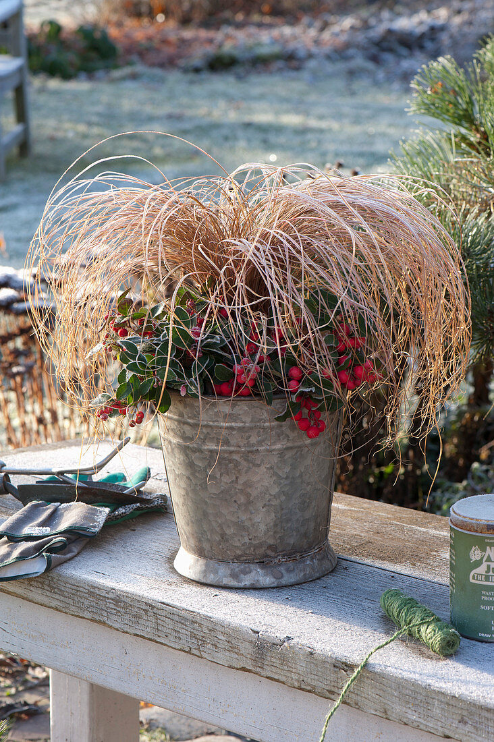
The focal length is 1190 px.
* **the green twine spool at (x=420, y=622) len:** 0.3 feet.
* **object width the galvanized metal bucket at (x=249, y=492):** 0.6 feet.
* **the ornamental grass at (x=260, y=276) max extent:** 1.6 feet.
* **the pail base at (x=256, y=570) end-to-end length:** 0.6 feet.
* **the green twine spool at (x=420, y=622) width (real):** 0.1 feet.
